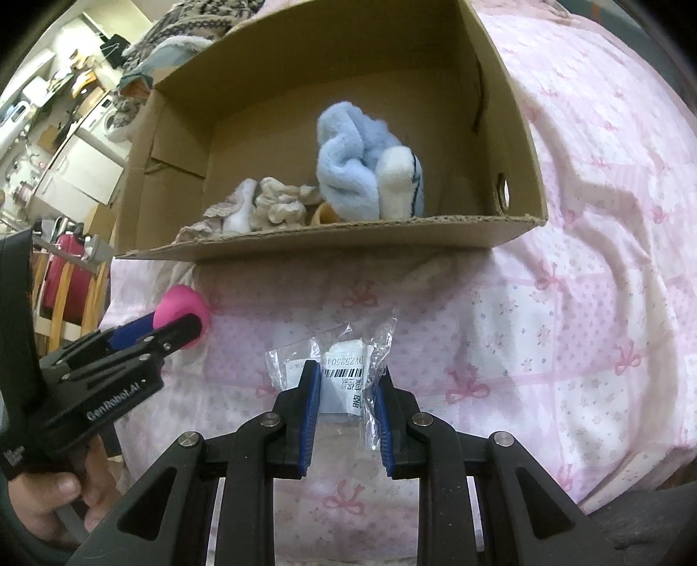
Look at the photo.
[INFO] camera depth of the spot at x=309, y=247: 0.17 m
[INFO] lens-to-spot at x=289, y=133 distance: 0.21 m
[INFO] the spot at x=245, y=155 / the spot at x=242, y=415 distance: 0.24 m
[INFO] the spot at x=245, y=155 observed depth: 0.23 m
